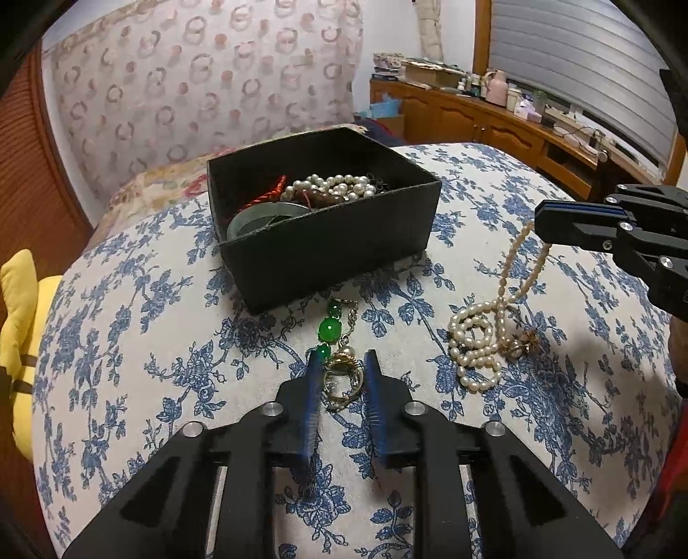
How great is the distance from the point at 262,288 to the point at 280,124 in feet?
6.749

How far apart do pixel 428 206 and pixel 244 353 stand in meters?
0.136

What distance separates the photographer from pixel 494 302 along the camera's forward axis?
0.149 metres

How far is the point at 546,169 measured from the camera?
0.865 metres

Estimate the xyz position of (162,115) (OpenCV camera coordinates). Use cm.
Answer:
(-124.5, -121.4, 118.2)

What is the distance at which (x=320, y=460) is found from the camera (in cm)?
10.0

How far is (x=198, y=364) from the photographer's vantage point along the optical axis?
129 mm

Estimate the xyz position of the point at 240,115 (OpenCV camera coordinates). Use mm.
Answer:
(-745, -1281, 1491)

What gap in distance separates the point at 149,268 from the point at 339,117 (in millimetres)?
2149

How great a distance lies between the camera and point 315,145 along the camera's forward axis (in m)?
0.207

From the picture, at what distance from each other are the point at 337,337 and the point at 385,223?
6.8 cm

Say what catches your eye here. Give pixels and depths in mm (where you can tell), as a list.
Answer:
- pearl necklace [473, 339]
- black box [336, 254]: 143 mm
- wooden cabinet [473, 115]: 1092 mm
- green-stone bracelet [328, 329]

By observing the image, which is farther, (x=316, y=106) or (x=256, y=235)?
(x=316, y=106)

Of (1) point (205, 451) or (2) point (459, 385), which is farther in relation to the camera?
(2) point (459, 385)

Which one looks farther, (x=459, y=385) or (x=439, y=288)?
(x=439, y=288)

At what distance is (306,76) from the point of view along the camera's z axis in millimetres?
1458

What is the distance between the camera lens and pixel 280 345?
0.452 ft

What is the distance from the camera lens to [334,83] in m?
1.569
